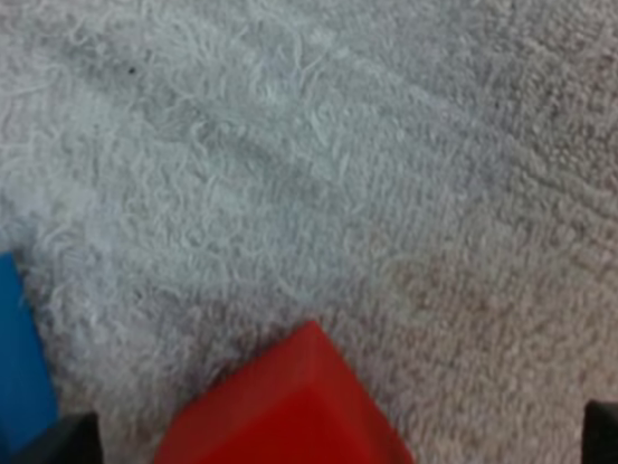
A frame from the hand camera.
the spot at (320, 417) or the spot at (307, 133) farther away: the spot at (307, 133)
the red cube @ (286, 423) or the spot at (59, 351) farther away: the spot at (59, 351)
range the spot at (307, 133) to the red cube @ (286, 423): 6.1cm
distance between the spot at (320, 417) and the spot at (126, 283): 5.6cm
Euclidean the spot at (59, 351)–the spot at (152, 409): 2.4cm
